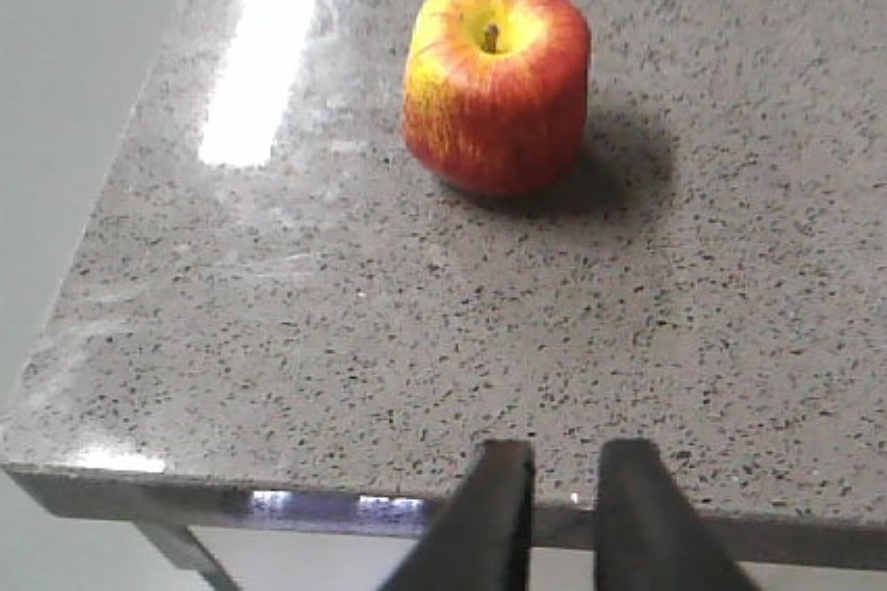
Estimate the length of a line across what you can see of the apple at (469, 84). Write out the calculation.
Actual size ~ 6.0 cm
Endpoints: (404, 81), (585, 92)
Size in the image = sqrt((585 - 404)**2 + (92 - 81)**2) = 181 px
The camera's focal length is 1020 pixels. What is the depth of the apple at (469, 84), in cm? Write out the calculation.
Depth = focal length * actual size / size in the image = 1020 * 6.0 / 181 = 33.8 cm
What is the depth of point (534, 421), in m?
0.33
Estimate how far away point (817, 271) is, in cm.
36.3
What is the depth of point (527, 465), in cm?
11.4
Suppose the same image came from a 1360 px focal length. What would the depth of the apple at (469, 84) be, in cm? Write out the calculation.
Depth = focal length * actual size / size in the image = 1360 * 6.0 / 181 = 45.1 cm
